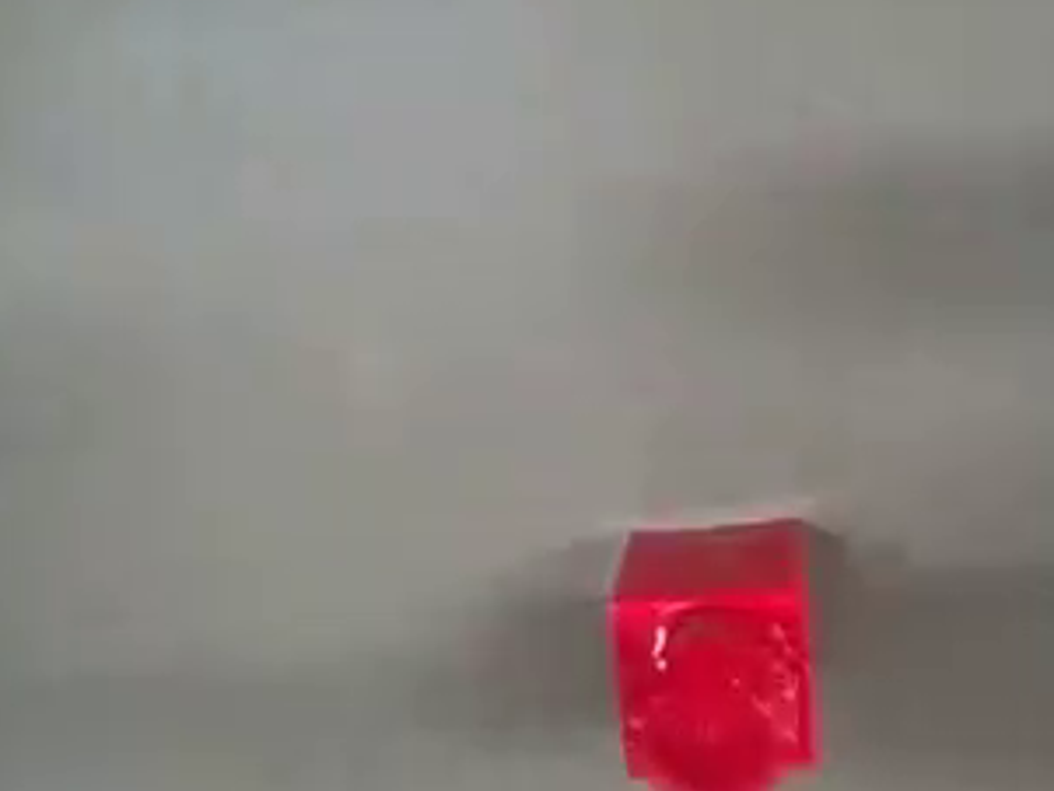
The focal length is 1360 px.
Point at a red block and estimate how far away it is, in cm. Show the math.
Position in the image: (712, 663)
Opposite edges: (612, 669), (815, 662)
Size in pixels = √((815 - 612)² + (669 - 662)²) = 203 px
Actual size ≈ 3.2 cm
Depth = focal length × actual size / size in pixels = 1360 × 3.2 / 203 = 21.4 cm
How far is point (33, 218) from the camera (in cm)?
24.2
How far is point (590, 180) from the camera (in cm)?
23.6
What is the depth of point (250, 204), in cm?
23.9
